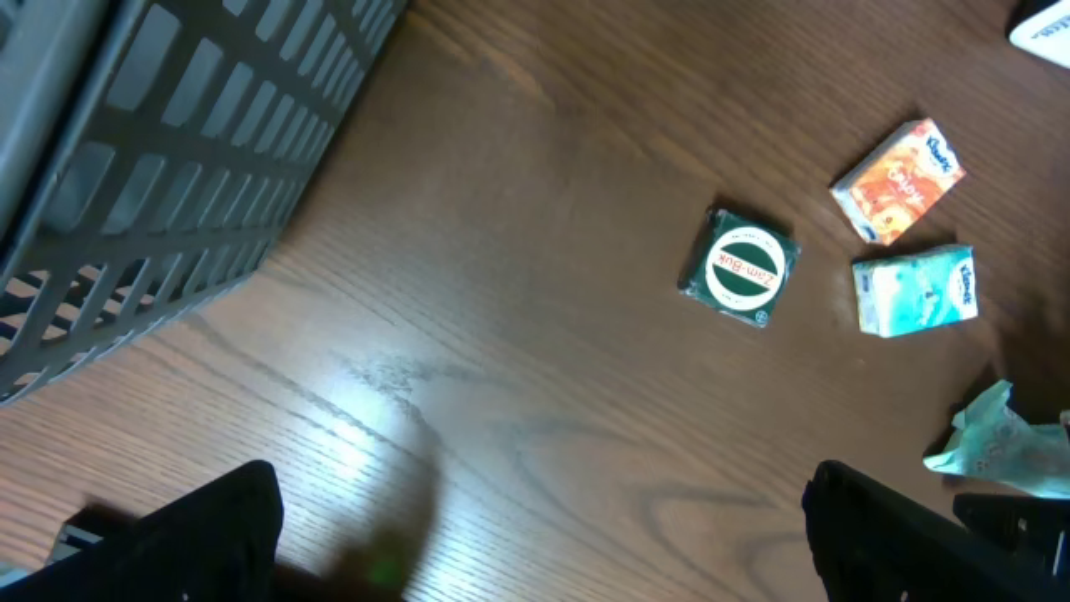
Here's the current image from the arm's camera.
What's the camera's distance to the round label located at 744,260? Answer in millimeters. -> 362 mm
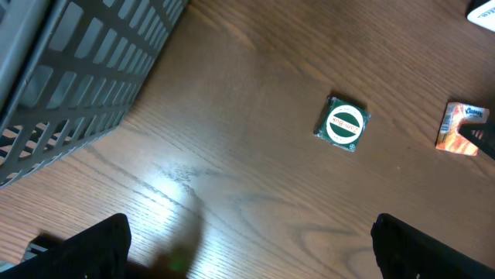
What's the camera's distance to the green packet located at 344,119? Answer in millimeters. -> 360 mm
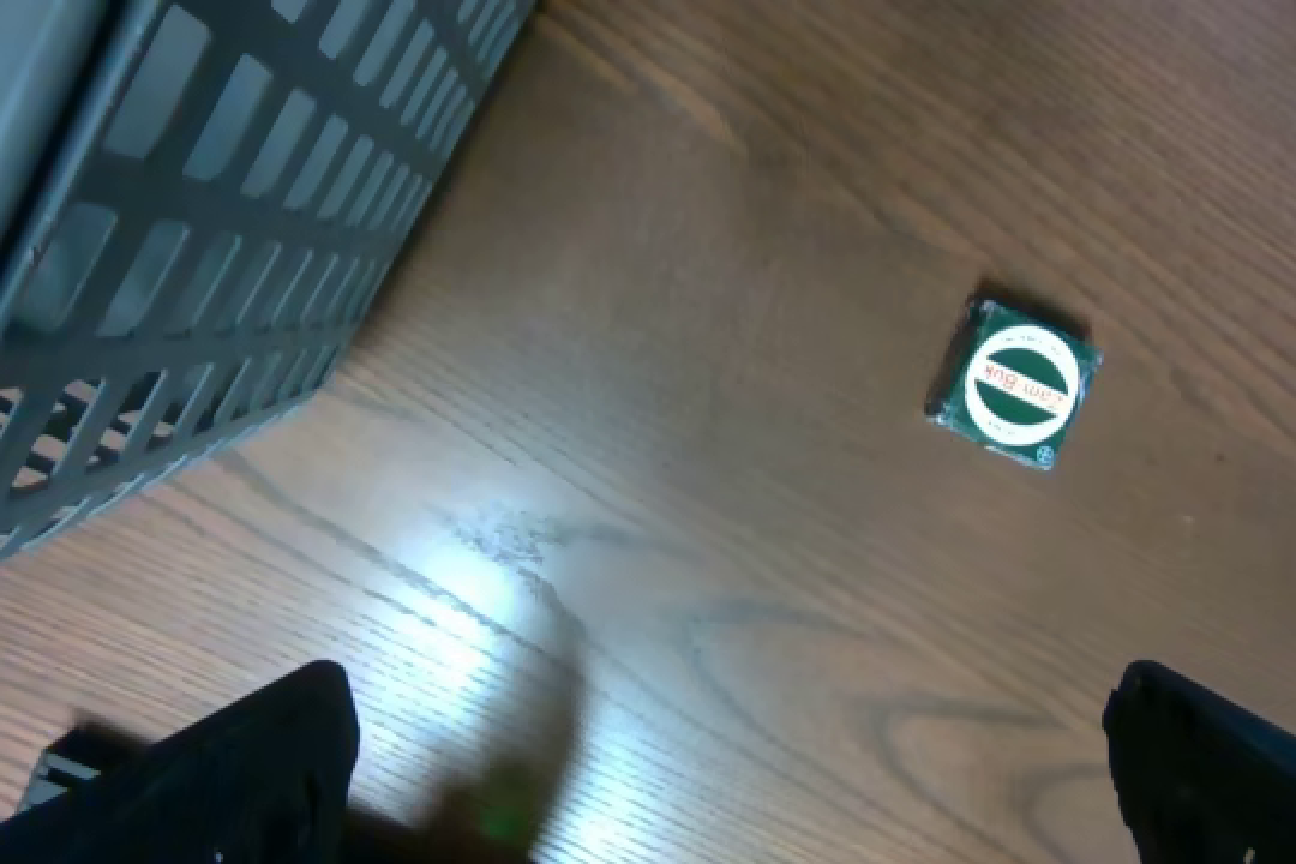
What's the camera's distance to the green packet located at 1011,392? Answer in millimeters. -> 362 mm
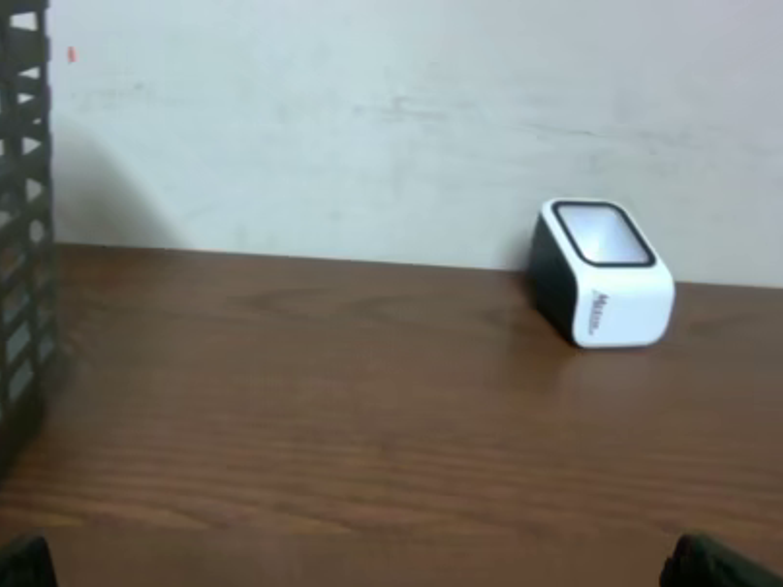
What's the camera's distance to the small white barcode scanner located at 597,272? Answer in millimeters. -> 482 mm
